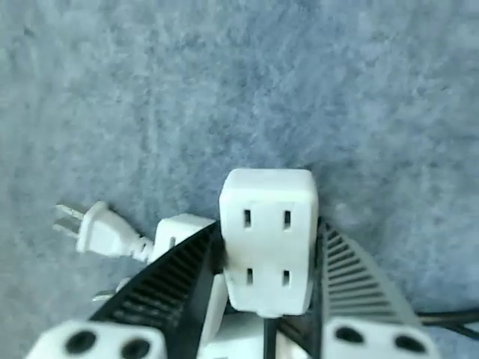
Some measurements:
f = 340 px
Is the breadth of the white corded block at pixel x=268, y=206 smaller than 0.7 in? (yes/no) No
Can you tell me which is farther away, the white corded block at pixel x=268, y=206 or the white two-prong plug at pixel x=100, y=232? white two-prong plug
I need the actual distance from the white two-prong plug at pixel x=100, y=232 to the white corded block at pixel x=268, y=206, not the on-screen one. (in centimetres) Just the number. 8.5
